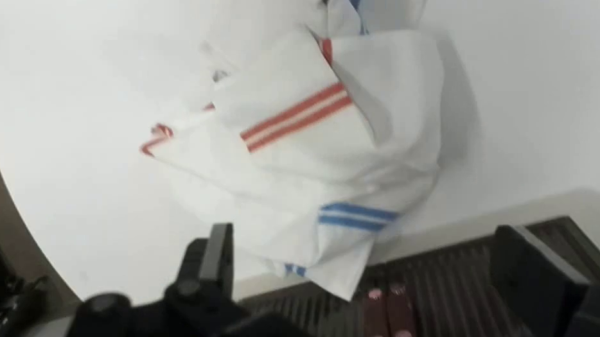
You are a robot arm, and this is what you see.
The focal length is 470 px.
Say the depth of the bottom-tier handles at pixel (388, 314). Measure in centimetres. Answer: 47.6 centimetres
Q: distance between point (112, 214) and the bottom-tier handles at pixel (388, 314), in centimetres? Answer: 44.8 centimetres
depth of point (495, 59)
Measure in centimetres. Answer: 53.9 centimetres
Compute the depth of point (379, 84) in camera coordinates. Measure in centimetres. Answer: 49.0 centimetres
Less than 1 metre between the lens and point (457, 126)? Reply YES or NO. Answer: YES
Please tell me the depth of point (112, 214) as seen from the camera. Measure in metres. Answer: 0.707 metres
